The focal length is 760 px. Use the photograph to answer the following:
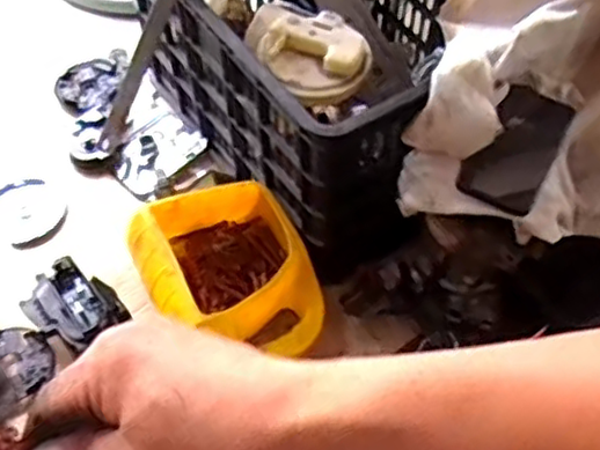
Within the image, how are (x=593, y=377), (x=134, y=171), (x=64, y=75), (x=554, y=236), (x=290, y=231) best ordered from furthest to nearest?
(x=64, y=75) → (x=134, y=171) → (x=290, y=231) → (x=554, y=236) → (x=593, y=377)

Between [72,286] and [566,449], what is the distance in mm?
690

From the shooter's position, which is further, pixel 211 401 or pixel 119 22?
pixel 119 22

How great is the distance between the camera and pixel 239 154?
0.96 meters

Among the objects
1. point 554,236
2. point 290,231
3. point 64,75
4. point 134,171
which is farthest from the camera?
point 64,75

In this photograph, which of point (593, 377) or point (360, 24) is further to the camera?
point (360, 24)

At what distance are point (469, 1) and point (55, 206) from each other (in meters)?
0.58

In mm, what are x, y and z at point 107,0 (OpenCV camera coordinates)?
(-323, -376, 1273)

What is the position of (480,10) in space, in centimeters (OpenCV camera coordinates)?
(20.1, -24.0, 85.4)

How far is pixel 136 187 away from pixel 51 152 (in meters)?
0.13

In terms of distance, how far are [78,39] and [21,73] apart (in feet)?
0.34

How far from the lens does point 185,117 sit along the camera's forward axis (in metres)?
1.09

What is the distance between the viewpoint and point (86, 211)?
1.00m

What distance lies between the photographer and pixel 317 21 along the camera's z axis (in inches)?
32.50

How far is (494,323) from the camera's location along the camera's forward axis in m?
0.88

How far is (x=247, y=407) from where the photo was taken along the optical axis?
0.27 meters

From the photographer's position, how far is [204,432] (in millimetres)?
271

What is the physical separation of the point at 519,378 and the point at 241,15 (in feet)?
2.98

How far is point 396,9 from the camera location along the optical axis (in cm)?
108.6

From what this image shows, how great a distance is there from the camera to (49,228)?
1.00 meters

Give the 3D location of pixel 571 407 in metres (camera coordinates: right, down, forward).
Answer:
(0.094, 0.063, 0.264)

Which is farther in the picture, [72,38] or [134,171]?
[72,38]

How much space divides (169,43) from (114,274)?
0.998 ft
